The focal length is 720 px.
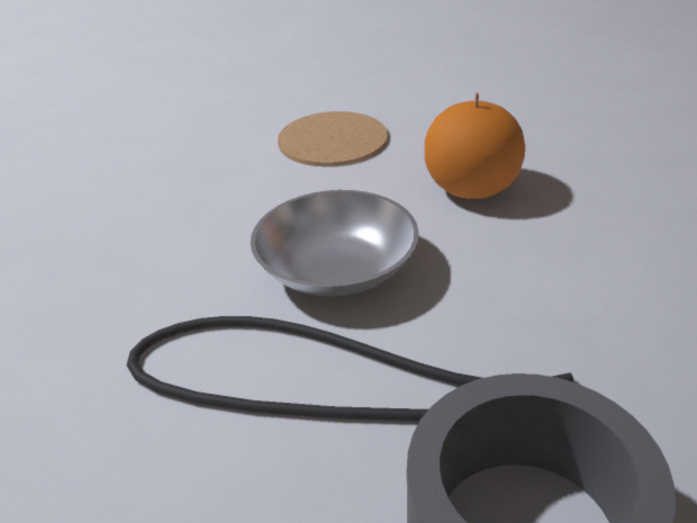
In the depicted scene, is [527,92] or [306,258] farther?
[527,92]

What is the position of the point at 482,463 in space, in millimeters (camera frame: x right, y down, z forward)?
(63, 94, 336)

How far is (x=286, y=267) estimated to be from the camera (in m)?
0.46

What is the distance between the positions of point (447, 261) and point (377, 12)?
50.4 centimetres

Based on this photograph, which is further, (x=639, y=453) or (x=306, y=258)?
(x=306, y=258)

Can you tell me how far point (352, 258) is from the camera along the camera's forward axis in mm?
472

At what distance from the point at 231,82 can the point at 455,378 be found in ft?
1.49

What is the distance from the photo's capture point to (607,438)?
0.30 meters

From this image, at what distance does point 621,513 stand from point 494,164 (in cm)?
25.5

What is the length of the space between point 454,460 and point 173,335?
0.620 feet

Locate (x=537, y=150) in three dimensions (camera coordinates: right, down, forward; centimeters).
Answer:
(15.3, -9.0, 58.2)

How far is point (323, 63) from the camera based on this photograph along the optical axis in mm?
753

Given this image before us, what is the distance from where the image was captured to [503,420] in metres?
0.32

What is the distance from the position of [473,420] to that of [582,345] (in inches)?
4.67

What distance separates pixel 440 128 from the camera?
0.50 metres

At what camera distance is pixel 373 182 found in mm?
555

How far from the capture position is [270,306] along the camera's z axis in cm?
44.4

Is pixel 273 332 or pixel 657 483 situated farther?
pixel 273 332

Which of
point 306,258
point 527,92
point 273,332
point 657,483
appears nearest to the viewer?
point 657,483

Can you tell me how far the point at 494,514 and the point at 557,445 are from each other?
0.04 metres

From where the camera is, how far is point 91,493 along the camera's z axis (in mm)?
342

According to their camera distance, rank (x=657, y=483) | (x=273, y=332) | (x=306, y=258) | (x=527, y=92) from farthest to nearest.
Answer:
(x=527, y=92), (x=306, y=258), (x=273, y=332), (x=657, y=483)

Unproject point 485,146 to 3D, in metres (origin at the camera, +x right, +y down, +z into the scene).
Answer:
(0.092, -0.077, 0.483)
